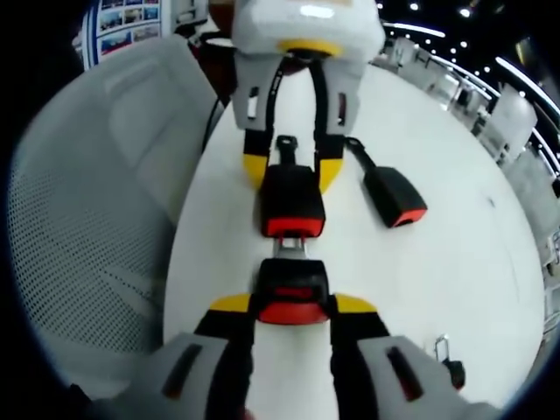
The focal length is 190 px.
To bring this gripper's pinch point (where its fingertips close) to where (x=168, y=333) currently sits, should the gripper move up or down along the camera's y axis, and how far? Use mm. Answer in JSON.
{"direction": "down", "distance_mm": 36}

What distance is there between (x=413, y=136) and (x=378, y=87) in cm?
41.1

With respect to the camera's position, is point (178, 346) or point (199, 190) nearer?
point (178, 346)

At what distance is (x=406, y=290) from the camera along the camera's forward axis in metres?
0.14

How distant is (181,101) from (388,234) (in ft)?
1.02

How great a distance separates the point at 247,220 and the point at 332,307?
0.347 ft

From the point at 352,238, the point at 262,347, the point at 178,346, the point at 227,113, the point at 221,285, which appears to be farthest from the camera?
the point at 227,113

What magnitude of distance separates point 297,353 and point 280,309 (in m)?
0.04

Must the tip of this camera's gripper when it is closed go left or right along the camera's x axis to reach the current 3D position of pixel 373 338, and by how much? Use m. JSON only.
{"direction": "right", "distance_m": 0.031}

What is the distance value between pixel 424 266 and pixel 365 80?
745 mm

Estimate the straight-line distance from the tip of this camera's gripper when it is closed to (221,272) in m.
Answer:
0.06

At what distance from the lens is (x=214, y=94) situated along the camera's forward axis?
28.1 cm

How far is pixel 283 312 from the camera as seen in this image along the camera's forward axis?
106 mm

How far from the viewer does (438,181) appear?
0.765 feet

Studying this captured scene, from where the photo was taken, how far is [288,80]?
0.43 meters

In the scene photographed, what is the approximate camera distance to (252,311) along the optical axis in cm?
9.0

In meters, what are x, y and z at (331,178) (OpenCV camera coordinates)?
(0.041, -0.032, 0.163)

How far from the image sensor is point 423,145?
0.29 meters

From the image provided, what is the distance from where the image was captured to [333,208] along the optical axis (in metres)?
0.18

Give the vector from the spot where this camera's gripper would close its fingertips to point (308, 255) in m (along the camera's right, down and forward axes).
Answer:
(0.015, -0.026, 0.028)

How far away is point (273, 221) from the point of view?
0.14 meters

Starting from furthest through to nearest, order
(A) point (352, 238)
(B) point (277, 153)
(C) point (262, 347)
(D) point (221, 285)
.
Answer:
(B) point (277, 153), (A) point (352, 238), (D) point (221, 285), (C) point (262, 347)

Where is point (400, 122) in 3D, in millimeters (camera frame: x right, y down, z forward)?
(275, -222, 344)

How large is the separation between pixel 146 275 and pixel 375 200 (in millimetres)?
248

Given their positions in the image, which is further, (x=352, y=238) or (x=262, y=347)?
(x=352, y=238)

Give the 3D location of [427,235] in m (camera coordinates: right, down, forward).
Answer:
(0.168, 0.026, 0.172)

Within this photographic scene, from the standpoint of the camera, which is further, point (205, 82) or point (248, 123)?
point (205, 82)
